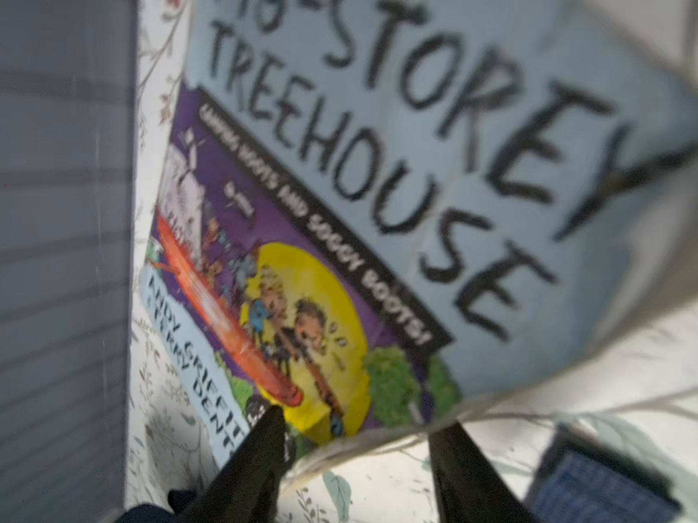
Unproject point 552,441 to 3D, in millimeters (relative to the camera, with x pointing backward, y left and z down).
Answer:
(-81, -58, 47)

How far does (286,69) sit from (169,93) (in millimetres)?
105

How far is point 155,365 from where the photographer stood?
0.258 m

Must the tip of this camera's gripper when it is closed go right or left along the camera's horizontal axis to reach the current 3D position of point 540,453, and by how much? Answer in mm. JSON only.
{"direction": "right", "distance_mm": 53}

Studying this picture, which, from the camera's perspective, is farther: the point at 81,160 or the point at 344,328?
the point at 81,160

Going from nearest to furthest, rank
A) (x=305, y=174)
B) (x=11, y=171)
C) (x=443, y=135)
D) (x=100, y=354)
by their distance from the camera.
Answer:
1. (x=443, y=135)
2. (x=305, y=174)
3. (x=11, y=171)
4. (x=100, y=354)

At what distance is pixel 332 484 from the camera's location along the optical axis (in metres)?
0.153

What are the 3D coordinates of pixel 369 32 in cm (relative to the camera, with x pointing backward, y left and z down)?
(-5.8, -0.4, -4.3)

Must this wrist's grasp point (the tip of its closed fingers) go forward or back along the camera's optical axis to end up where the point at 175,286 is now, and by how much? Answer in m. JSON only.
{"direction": "forward", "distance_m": 0.044}

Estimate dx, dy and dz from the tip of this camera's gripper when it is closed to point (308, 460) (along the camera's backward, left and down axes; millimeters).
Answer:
(-6, 16, 15)

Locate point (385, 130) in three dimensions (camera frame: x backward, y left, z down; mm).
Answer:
(-60, -8, -25)

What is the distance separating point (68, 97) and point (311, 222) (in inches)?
8.01

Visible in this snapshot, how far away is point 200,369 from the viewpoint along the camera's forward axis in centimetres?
14.4

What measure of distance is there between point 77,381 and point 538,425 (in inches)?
17.20

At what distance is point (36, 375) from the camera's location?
29.1 cm

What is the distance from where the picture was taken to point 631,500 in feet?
0.237

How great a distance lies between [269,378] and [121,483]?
728 mm

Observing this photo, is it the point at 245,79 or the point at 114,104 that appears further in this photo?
the point at 114,104

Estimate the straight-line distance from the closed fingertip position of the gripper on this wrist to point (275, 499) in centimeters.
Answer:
3.2

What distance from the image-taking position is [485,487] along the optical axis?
6.3cm

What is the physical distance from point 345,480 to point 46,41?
0.261m

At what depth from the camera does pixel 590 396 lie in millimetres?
73

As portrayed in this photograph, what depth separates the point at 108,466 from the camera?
511mm

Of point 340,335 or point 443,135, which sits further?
point 340,335

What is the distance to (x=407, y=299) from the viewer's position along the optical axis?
2.56 inches

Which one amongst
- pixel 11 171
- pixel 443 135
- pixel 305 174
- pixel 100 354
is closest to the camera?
pixel 443 135

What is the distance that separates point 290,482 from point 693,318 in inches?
5.03
